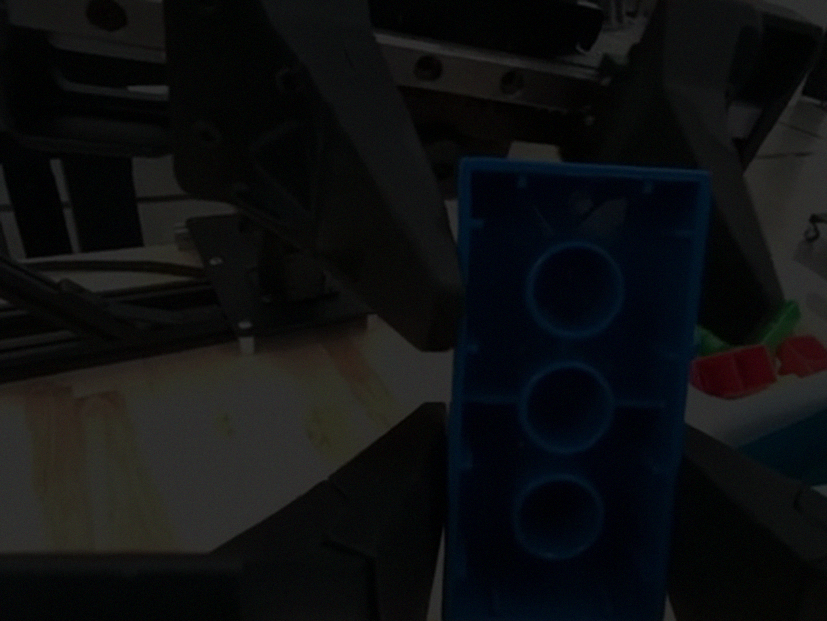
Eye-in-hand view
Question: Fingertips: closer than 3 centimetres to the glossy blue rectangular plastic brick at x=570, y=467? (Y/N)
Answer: Y

